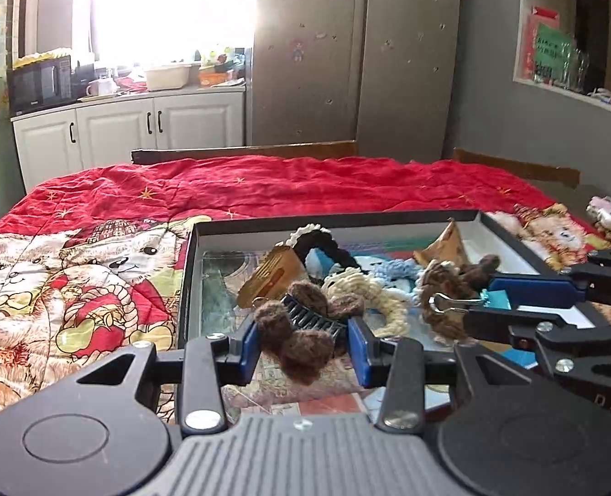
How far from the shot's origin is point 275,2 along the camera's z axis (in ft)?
3.426

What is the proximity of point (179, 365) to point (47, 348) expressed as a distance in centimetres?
19.7

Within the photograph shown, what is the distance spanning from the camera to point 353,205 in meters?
0.435

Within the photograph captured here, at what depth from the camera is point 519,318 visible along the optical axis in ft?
0.448

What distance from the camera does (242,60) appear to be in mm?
1607

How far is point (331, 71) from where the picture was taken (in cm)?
123.9

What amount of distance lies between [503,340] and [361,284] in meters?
0.116

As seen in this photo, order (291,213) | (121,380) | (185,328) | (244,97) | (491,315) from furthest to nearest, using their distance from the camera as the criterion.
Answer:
(244,97) > (291,213) > (185,328) > (491,315) > (121,380)

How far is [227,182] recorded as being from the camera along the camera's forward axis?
1.511 feet

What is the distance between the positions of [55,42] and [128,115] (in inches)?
35.34

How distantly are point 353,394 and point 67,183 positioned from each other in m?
0.530

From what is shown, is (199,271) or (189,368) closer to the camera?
(189,368)

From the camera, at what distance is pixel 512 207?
471 millimetres

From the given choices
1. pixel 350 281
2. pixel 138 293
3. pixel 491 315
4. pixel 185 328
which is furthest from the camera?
pixel 138 293

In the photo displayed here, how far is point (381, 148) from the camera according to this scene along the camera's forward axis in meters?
1.449

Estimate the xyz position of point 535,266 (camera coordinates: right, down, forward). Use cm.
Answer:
(23.1, 1.9, 28.4)

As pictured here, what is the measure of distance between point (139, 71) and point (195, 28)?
0.439 m

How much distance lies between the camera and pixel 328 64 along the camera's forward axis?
1.220 meters

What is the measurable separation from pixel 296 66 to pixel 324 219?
1.116m

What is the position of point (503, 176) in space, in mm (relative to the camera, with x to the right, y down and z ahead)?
(408, -146, 606)

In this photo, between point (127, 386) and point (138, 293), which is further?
point (138, 293)

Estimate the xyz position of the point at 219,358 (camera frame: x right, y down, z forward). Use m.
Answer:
(-0.029, 0.037, 0.108)

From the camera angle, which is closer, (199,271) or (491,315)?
(491,315)
